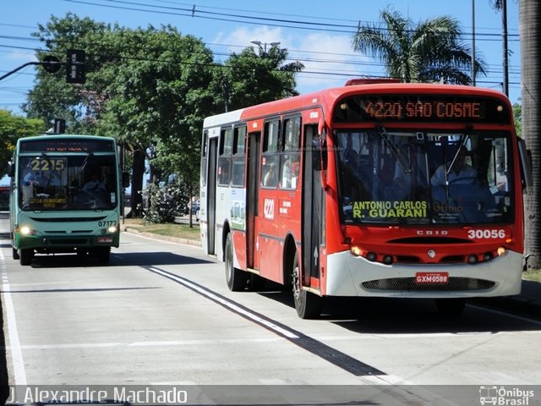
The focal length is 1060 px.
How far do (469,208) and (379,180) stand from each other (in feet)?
3.88

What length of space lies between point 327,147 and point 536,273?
323 inches

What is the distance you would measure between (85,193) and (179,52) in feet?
90.4

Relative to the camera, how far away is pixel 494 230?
43.3ft

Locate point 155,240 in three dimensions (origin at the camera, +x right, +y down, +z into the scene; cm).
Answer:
(-465, 153, 4300)

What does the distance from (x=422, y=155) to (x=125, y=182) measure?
1471 cm

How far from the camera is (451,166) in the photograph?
13203 millimetres

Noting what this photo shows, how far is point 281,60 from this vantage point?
52906mm

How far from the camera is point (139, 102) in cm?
5034

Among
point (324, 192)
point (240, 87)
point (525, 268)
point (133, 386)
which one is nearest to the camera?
point (133, 386)

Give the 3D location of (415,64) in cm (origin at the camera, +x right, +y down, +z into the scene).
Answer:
(523, -499, 3822)

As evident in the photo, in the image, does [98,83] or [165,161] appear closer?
[165,161]

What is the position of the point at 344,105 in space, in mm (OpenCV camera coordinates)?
(923, -1218, 13211)

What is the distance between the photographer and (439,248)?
1299cm

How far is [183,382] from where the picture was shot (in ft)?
31.4

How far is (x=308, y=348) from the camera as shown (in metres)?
11.7

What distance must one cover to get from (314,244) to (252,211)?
369cm

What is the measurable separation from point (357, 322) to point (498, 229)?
2359 millimetres

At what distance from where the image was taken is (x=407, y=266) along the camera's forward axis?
13.0 metres

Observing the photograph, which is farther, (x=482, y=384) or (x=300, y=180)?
(x=300, y=180)

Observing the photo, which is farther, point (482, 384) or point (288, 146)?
point (288, 146)

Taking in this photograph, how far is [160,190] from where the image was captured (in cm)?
5378

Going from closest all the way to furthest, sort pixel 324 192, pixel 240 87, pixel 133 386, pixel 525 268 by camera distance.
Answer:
1. pixel 133 386
2. pixel 324 192
3. pixel 525 268
4. pixel 240 87
